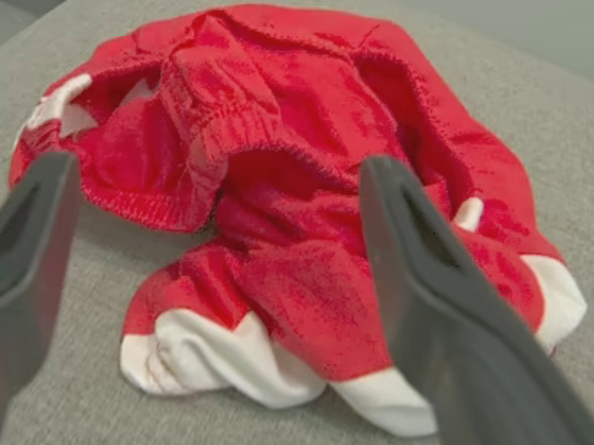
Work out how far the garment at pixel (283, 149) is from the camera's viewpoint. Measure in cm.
19.7 cm
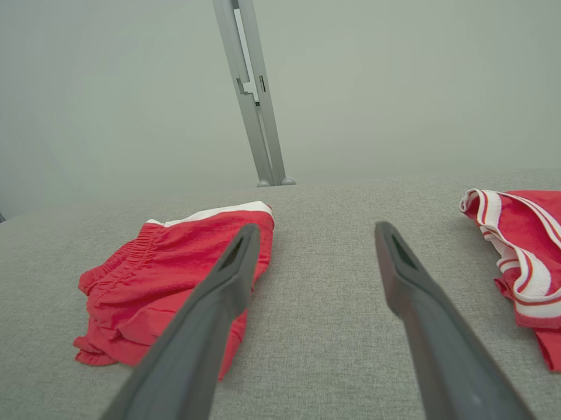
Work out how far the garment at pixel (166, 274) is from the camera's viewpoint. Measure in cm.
25.2 cm
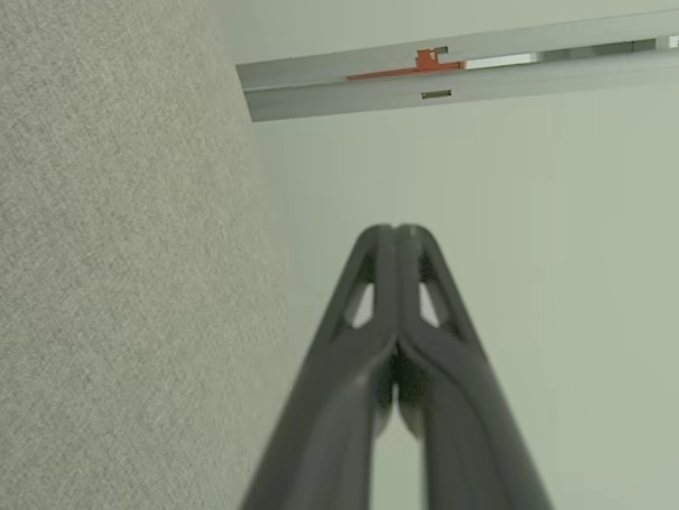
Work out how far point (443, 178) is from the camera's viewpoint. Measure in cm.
80.1 cm
